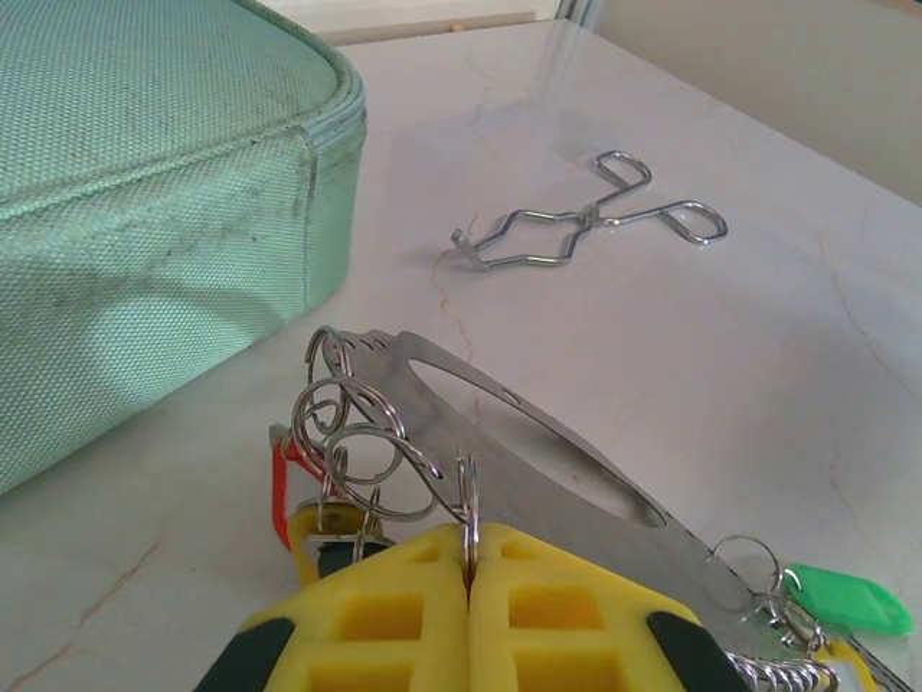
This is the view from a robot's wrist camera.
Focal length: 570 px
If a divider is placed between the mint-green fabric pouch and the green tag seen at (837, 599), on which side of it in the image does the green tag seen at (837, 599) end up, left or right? right
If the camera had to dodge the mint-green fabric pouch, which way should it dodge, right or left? right
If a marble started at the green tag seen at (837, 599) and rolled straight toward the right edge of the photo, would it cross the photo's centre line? no
